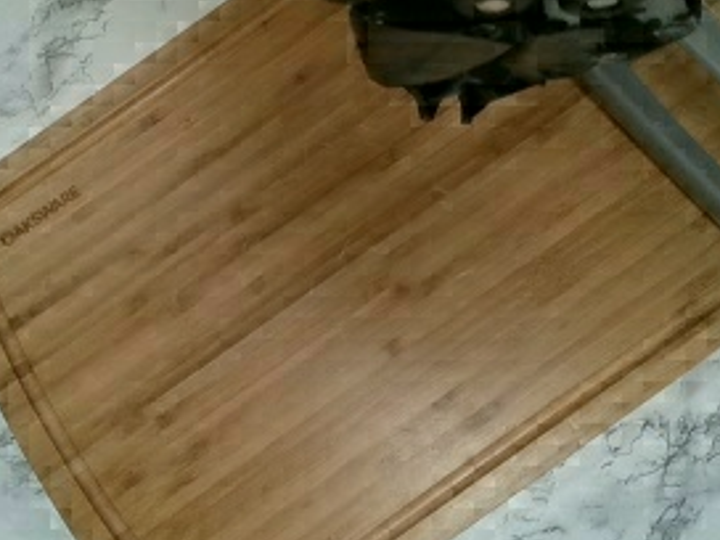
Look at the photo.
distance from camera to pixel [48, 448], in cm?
41.3 cm from the camera.

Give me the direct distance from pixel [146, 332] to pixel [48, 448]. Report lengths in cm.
About 7.7 cm.

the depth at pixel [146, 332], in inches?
16.5 in from the camera.

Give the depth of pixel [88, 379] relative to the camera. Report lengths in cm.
I'd estimate 41.8 cm.

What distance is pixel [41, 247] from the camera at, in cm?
Depth: 43.2 cm.

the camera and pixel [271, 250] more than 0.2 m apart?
Yes.

